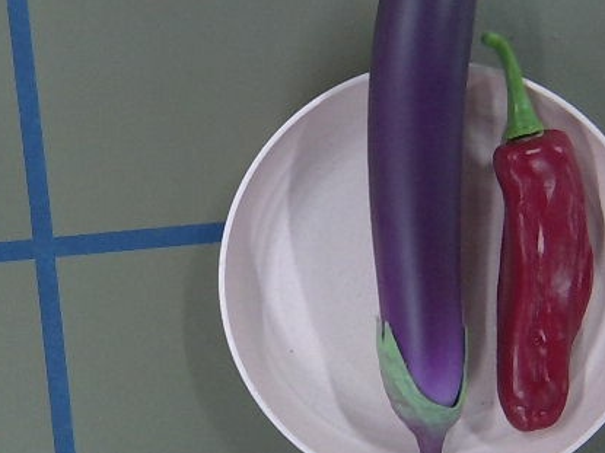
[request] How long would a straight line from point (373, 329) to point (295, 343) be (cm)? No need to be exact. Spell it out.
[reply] Four centimetres.
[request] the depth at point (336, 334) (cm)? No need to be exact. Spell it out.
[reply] Thirty-three centimetres.
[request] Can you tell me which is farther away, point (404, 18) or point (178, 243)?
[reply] Point (178, 243).
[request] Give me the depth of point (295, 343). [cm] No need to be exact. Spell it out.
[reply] Thirty-three centimetres.
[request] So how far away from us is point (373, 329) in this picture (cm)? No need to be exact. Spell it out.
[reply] Thirty-three centimetres.
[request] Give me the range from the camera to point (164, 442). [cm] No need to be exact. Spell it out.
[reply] Thirty-three centimetres.
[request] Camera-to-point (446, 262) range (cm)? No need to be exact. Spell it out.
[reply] Twenty-nine centimetres.
